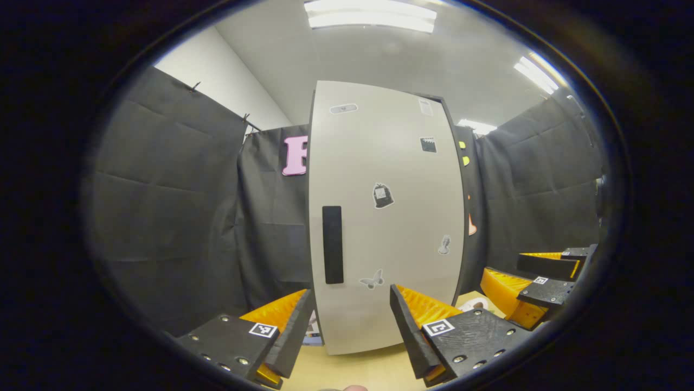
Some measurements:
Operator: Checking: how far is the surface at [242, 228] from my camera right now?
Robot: Approx. 38.9 inches
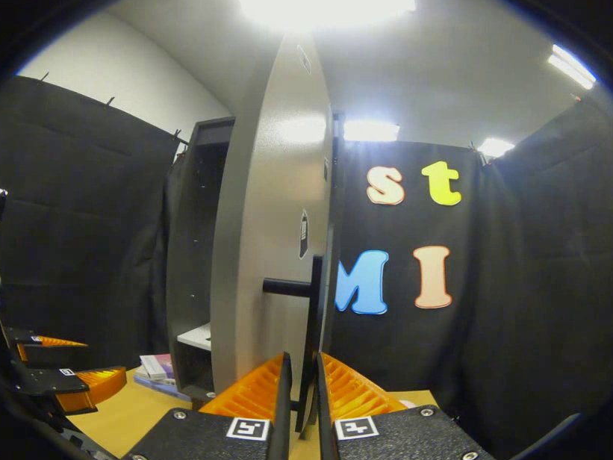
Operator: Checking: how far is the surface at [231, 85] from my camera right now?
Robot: Approx. 69.9 inches
